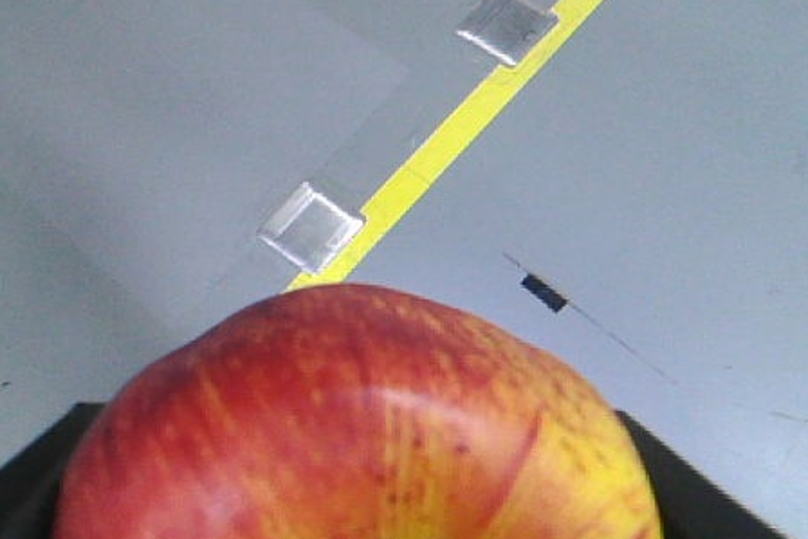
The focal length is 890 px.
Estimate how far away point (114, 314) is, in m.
1.287
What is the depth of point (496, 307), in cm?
120.6
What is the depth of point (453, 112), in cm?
135.7
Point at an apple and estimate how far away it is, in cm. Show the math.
Position in the image: (359, 502)
Edge pixels: (60, 497), (651, 497)
Span in the image = 651 − 60 = 591 px
Actual span ≈ 6.2 cm
Depth = focal length × actual span ÷ span in the image = 890 × 6.2 ÷ 591 = 9.3 cm
